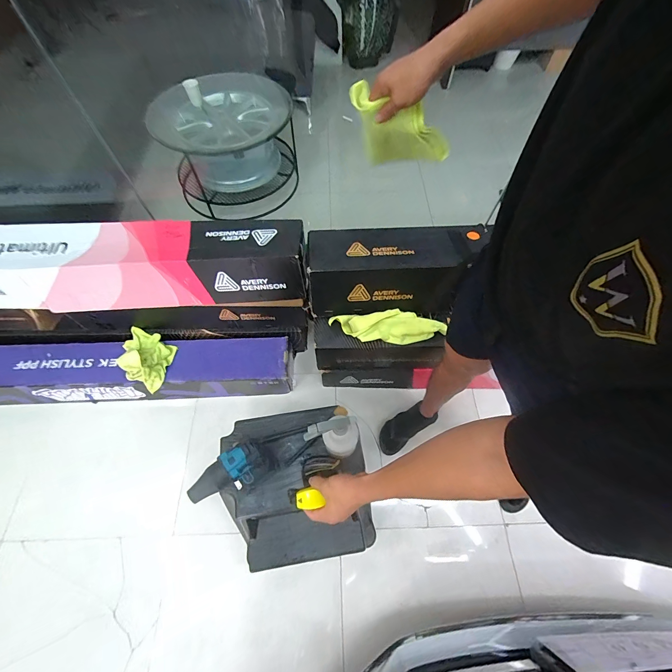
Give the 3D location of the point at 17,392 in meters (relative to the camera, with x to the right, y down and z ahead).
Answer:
(-1.278, 0.229, 1.229)

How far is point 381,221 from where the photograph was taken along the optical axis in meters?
1.860

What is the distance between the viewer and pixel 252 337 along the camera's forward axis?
1268 mm

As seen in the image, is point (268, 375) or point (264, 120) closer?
point (268, 375)

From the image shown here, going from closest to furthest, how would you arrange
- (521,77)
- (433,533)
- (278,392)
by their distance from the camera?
1. (433,533)
2. (278,392)
3. (521,77)

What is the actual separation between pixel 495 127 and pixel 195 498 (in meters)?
2.241

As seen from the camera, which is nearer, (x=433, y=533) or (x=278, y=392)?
(x=433, y=533)

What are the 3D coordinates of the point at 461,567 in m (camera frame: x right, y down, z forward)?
(0.442, 0.814, 1.076)

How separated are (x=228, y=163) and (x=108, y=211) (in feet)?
2.147

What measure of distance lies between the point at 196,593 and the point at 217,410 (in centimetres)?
61.9

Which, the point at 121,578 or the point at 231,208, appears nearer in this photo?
the point at 121,578

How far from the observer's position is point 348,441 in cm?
68.2

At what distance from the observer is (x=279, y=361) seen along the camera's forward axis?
124.0 centimetres

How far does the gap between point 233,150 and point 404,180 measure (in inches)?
36.22

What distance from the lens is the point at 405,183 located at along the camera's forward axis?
68.83 inches

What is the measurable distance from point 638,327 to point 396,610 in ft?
4.088

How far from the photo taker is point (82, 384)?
1193mm

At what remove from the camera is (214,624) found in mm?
1015

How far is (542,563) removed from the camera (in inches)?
39.90

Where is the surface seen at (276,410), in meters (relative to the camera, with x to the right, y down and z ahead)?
(-0.250, 0.315, 1.294)

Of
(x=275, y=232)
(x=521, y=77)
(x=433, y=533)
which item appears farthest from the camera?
(x=521, y=77)

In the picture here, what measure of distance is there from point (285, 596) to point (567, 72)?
1.409 meters

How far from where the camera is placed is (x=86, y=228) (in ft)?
3.222
